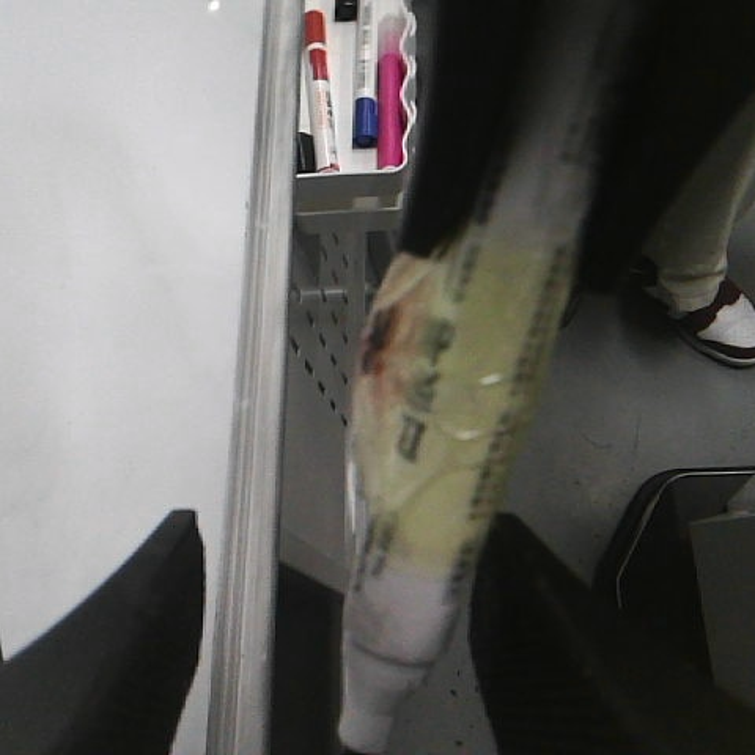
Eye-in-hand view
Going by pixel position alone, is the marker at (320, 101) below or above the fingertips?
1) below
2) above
2
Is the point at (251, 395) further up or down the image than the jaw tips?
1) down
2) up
2
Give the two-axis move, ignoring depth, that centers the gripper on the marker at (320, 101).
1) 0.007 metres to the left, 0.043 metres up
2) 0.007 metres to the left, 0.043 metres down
1
